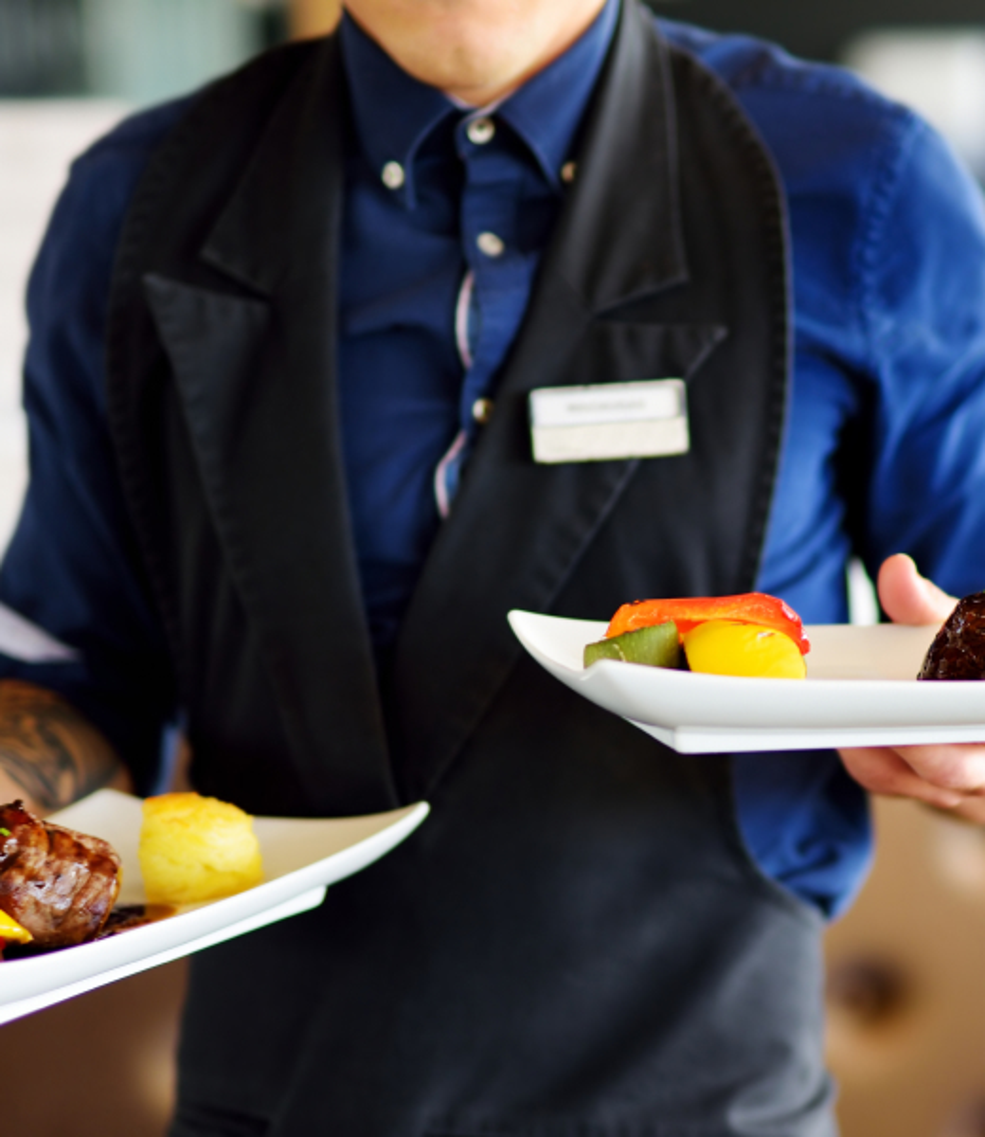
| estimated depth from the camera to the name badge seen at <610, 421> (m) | 0.851 |
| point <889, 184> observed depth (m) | 0.856 |
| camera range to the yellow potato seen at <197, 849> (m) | 0.761 |
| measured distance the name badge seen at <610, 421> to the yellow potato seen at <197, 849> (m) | 0.272 |
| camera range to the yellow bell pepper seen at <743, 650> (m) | 0.688 |
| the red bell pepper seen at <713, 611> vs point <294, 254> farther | point <294, 254> |
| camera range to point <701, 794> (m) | 0.858 |
